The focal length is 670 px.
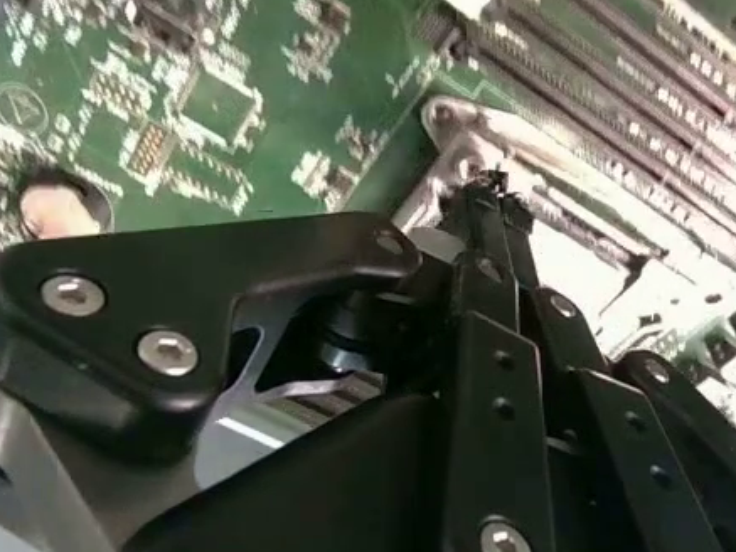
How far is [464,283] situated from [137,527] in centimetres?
6.5

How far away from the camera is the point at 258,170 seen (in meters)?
0.17

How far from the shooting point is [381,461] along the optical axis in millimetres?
77

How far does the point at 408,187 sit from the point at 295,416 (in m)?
0.09

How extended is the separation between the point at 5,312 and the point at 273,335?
37 millimetres

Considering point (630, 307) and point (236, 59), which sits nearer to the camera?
point (236, 59)

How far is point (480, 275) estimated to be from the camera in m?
0.12

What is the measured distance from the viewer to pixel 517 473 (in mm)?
73

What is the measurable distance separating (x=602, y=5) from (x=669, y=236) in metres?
0.07

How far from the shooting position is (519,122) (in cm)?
15.5

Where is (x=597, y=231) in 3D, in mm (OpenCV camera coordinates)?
(60, -12, 169)

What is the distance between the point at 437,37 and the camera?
0.430 feet

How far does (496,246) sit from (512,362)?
0.168 feet

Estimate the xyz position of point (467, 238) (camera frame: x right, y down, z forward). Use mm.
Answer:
(21, -8, 141)

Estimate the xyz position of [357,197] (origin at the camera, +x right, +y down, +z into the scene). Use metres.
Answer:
(-0.002, -0.020, 0.174)

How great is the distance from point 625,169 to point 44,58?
0.14 m

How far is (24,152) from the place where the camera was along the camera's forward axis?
0.18 m

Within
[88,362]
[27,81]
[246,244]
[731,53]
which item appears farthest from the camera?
[27,81]

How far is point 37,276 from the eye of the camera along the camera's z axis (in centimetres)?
7.7

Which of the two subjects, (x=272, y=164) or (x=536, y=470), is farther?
(x=272, y=164)

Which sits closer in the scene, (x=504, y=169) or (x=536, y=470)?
(x=536, y=470)

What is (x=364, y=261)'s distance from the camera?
10.7 centimetres

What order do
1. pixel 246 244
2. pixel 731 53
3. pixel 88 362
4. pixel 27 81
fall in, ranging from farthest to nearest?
pixel 27 81
pixel 731 53
pixel 246 244
pixel 88 362
